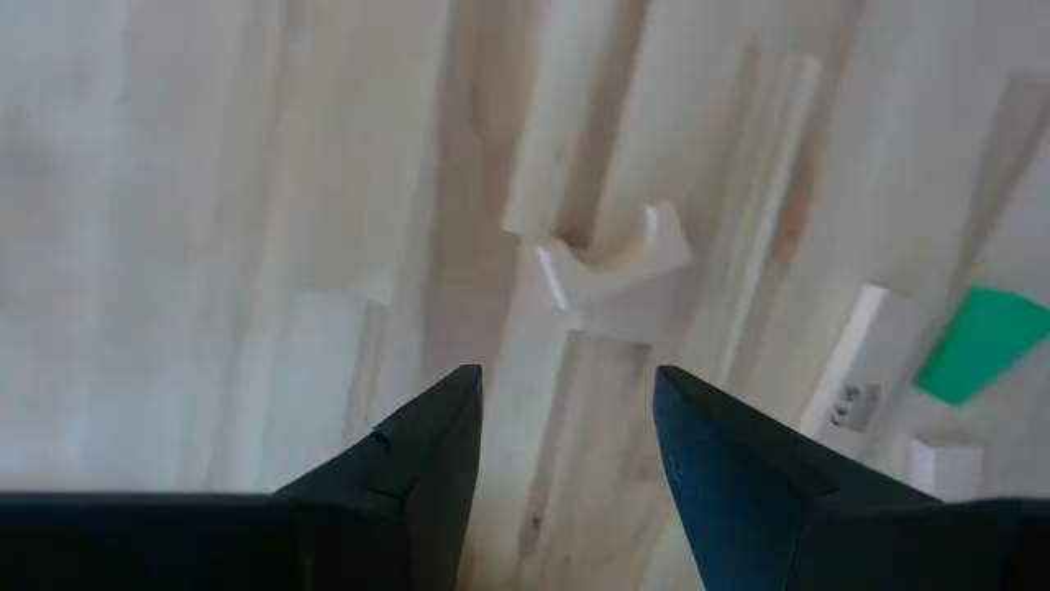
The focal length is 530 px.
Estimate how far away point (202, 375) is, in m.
0.263
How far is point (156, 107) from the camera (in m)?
0.237
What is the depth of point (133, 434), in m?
0.266
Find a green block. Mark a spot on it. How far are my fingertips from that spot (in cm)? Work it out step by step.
Where the fingertips would meet: at (577, 393), depth ≈ 11.0 cm
Green block: at (1001, 325), depth ≈ 27.1 cm
Forward = object depth − fingertip depth = 27.1 − 11.0 = 16.1 cm
Right of the fingertips ≈ 23.4 cm
Down from the fingertips ≈ -0.6 cm
Total distance = √(forward² + right² + down²) = √(16.1² + 23.4² + (-0.6)²) = 28.4 cm
